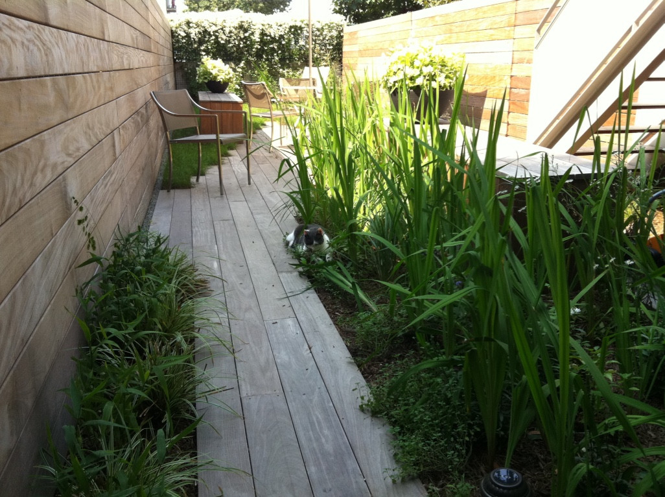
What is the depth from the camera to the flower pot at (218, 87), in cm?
885.2
